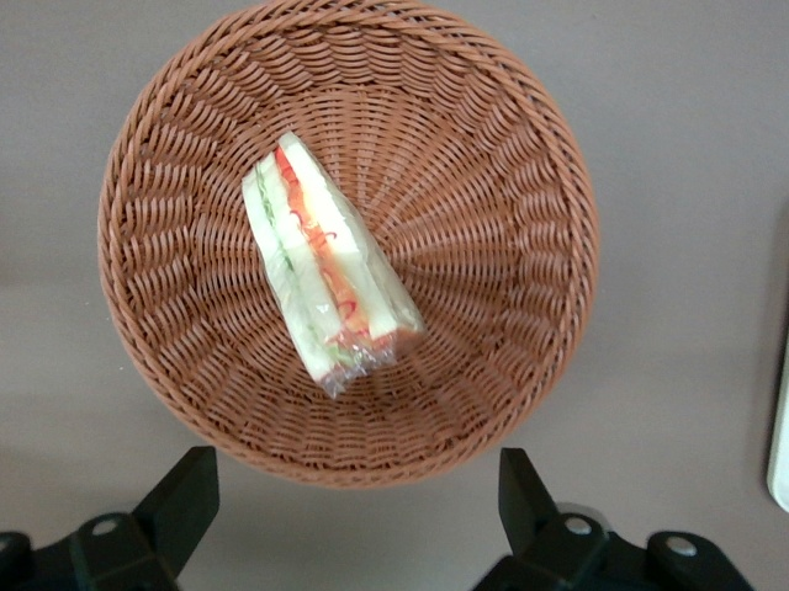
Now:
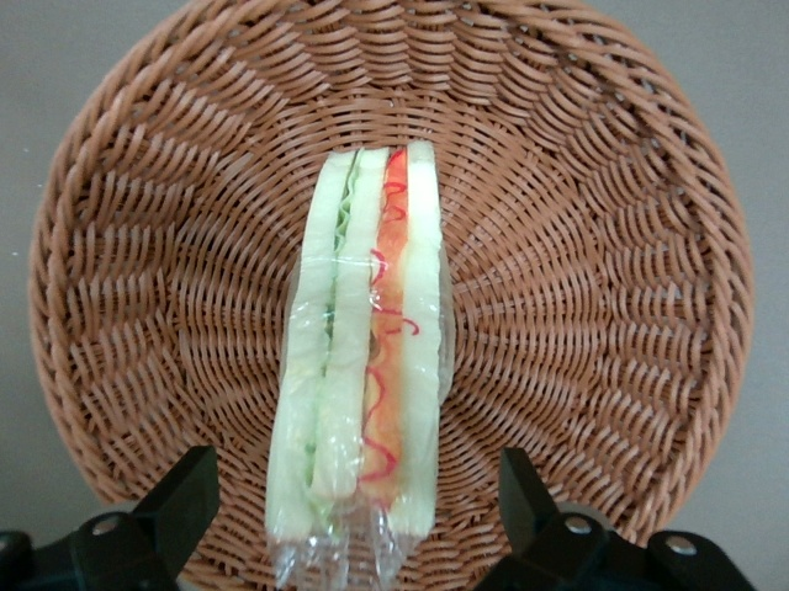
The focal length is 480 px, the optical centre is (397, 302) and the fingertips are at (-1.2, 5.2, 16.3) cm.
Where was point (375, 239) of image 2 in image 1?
[287, 204]
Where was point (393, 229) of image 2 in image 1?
[294, 192]
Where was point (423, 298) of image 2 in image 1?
[330, 216]
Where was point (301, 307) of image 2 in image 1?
[270, 266]
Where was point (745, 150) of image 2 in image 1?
out of view
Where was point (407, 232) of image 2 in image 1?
[301, 188]
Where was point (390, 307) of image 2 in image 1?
[315, 233]
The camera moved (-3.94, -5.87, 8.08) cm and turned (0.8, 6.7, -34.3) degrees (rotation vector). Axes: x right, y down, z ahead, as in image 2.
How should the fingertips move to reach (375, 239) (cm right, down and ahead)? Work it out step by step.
Match in image 1: (287, 204)
Lens distortion: small
Corrected for the turn = (287, 204) rotated by (-0.8, -6.7, 34.3) degrees = (305, 146)
Shift in y = 146 − 239 = -93 px
Pixels from centre = 146 − 302 = -156 px
Depth = (focal length × move down − pixels from centre × move ahead) / shift = (480 × (-5.87) − (-156) × 8.08) / (-93) = (-2817.6 − (-1260.48)) / (-93) = -1557.12 / (-93) = 16.7 cm
Right of the camera = (x − centre x) × depth / focal length = (375 − 397) × 16.7 / 480 = -0.8 cm
Down from the camera = (y − centre y) × depth / focal length = (239 − 302) × 16.7 / 480 = -2.2 cm
Offset = (right, down, depth) − fingertips = (-0.8, -2.2, 16.7) − (-1.2, 5.2, 16.3) = (0.4, -7.4, 0.4) cm
Between the fingers? no
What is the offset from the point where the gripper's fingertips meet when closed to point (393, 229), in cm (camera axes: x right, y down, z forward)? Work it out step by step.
Match in image 1: (294, 192)
Lens distortion: small
Corrected for the turn = (294, 192) rotated by (-0.8, -6.7, 34.3) degrees = (318, 140)
Shift in y = 140 − 229 = -89 px
Pixels from centre = 140 − 302 = -162 px
Depth = (focal length × move down − pixels from centre × move ahead) / shift = (480 × (-5.87) − (-162) × 8.08) / (-89) = (-2817.6 − (-1308.96)) / (-89) = -1508.64 / (-89) = 17.0 cm
Right of the camera = (x − centre x) × depth / focal length = (393 − 397) × 17.0 / 480 = -0.1 cm
Down from the camera = (y − centre y) × depth / focal length = (229 − 302) × 17.0 / 480 = -2.6 cm
Offset = (right, down, depth) − fingertips = (-0.1, -2.6, 17.0) − (-1.2, 5.2, 16.3) = (1.1, -7.8, 0.7) cm
Between the fingers? no
